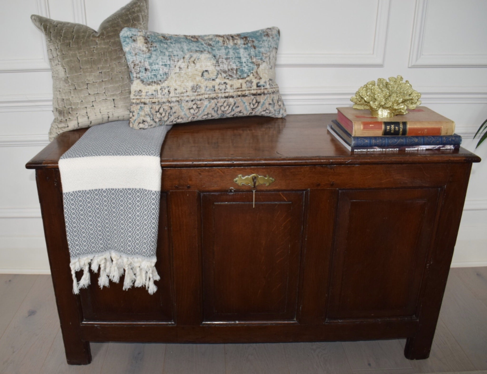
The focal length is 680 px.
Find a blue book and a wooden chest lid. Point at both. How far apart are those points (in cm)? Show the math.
Blue book: pixel (395, 139), depth ≈ 181.2 cm
Wooden chest lid: pixel (261, 144), depth ≈ 185.4 cm
Offset across the image ≈ 35.5 cm
Depth offset = 185.4 - 181.2 = 4.2 cm
Total distance = sqrt(offset across the image^2 + depth offset^2) = sqrt(35.5^2 + 4.2^2) = 35.7 cm
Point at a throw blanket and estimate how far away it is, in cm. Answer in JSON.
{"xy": [113, 204], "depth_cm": 177.0}
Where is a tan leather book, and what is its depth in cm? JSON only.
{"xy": [395, 123], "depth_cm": 181.5}
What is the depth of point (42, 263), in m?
2.445
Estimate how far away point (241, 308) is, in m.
1.958
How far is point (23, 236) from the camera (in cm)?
242.1
